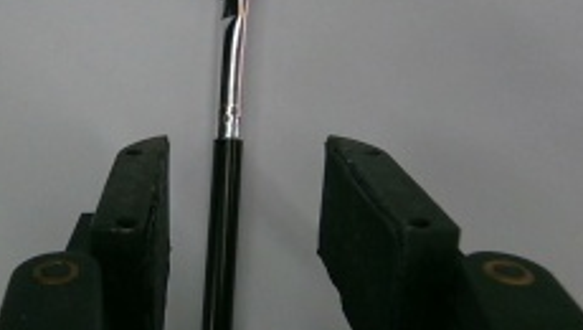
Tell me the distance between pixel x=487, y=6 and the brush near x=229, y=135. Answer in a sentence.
Measured in 3D, the distance from pixel x=487, y=6 to the brush near x=229, y=135 is 8.2 cm.
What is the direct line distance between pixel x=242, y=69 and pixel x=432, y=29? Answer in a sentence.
distance from pixel x=242, y=69 to pixel x=432, y=29 is roughly 5.4 cm
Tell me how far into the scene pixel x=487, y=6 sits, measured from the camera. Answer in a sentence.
The camera is separated from pixel x=487, y=6 by 16.4 cm.
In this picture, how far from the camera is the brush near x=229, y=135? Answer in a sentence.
The brush near x=229, y=135 sits 14.7 cm from the camera.
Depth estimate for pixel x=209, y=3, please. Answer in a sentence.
Seen from the camera, pixel x=209, y=3 lies at a depth of 15.3 cm.
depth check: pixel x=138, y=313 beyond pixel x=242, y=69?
no
